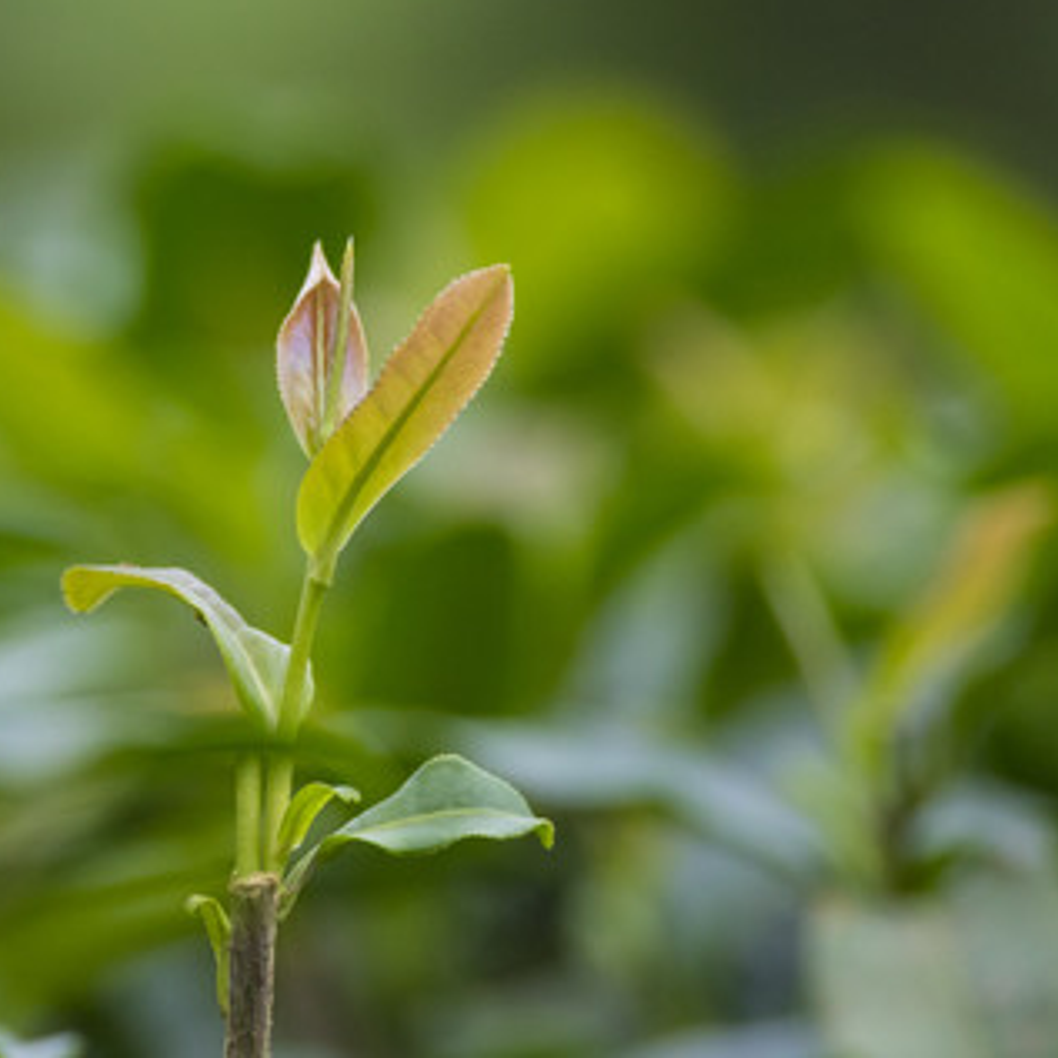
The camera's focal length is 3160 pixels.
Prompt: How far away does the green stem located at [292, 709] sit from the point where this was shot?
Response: Somewhere near 28.6cm.

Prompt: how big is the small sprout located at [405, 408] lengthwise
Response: Approximately 3.1cm.

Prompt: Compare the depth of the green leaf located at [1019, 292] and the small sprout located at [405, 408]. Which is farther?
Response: The green leaf is further.

